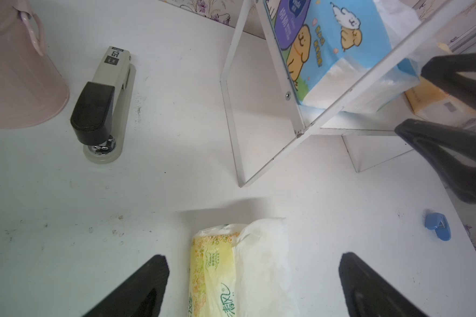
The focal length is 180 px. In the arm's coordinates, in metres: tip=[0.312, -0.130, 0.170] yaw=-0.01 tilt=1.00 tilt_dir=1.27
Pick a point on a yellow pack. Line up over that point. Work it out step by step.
Yellow pack: at (215, 265)
Spot straight below the gripper: (209, 259)
Offset right in the image ~ 0.007 m
Offset up in the image ~ -0.006 m
Image right, in the arm's axes = (cos(yaw), sin(yaw)) = (cos(-0.01), sin(-0.01)) = (1.000, -0.010)
Image up, in the arm's axes = (-sin(yaw), cos(yaw)) = (0.010, 1.000)
Move = offset right * image right + offset up * image up = 0.007 * (1.000, -0.010) + (-0.006) * (0.010, 1.000) = (0.007, -0.006) m
Goal = tip + move = (0.312, -0.130) + (0.007, -0.006) = (0.319, -0.136) m
Distance to move = sqrt(0.007**2 + (-0.006)**2) = 0.009 m
Already lined up (within 0.02 m)? 0.009 < 0.02, so yes
